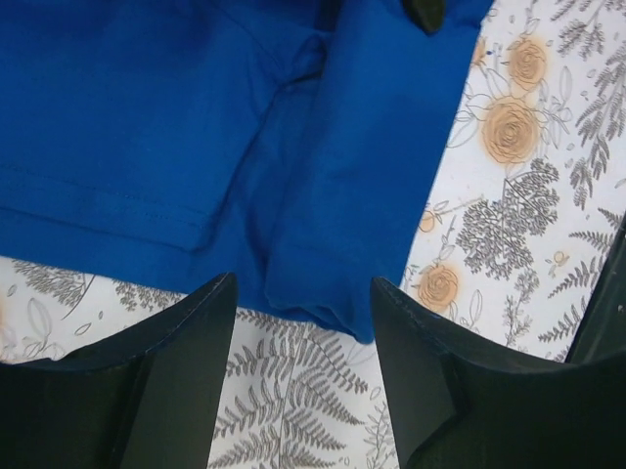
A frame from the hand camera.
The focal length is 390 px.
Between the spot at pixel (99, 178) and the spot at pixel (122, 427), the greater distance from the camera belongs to the spot at pixel (99, 178).
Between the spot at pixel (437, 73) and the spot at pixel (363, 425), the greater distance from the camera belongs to the spot at pixel (363, 425).
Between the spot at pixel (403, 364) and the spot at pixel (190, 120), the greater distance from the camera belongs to the spot at pixel (190, 120).
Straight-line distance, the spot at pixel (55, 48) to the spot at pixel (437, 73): 17.9 cm.
